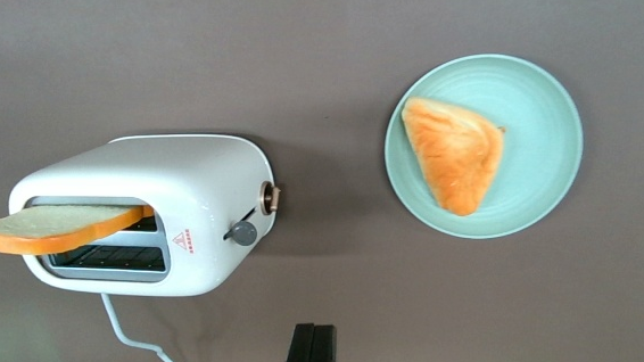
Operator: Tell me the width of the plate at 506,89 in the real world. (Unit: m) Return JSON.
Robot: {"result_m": 0.20}
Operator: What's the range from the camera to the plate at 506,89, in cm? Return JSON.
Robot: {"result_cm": 45}
